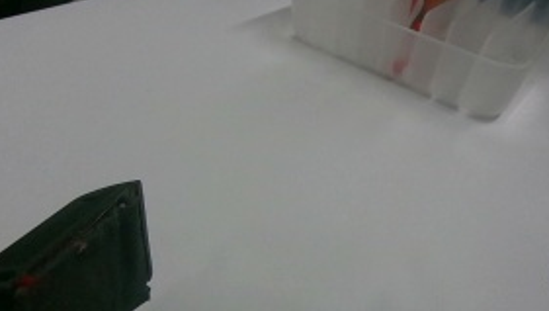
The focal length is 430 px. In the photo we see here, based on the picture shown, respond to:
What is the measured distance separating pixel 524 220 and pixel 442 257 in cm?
6.9

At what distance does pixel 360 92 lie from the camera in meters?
0.35

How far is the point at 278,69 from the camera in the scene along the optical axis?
0.37m

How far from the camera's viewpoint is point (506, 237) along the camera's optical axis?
0.23 meters

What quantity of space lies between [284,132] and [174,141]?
0.07 m

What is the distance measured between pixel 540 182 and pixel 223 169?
213 millimetres

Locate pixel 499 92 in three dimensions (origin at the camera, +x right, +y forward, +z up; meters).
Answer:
(0.171, 0.313, 0.048)

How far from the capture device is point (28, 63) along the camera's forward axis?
0.35 m

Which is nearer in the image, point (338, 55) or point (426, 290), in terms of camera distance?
point (426, 290)

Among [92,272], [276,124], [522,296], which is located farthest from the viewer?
[276,124]

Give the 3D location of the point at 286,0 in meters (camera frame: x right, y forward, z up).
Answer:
(0.015, 0.502, 0.177)

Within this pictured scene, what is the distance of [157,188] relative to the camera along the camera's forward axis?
0.25m

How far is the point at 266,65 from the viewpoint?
37.9 centimetres

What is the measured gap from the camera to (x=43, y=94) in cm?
32.1

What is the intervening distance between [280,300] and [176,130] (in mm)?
148

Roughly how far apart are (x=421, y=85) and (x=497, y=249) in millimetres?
166

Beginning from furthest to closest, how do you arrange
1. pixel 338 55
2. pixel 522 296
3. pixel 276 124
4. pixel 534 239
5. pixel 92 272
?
pixel 338 55 > pixel 276 124 > pixel 534 239 > pixel 522 296 > pixel 92 272

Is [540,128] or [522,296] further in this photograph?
[540,128]

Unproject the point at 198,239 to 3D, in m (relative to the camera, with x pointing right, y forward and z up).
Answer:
(-0.039, 0.224, -0.044)

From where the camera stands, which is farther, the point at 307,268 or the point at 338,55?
the point at 338,55

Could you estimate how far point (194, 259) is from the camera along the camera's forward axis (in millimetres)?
213

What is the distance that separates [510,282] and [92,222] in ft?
0.69

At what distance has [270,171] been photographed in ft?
0.88
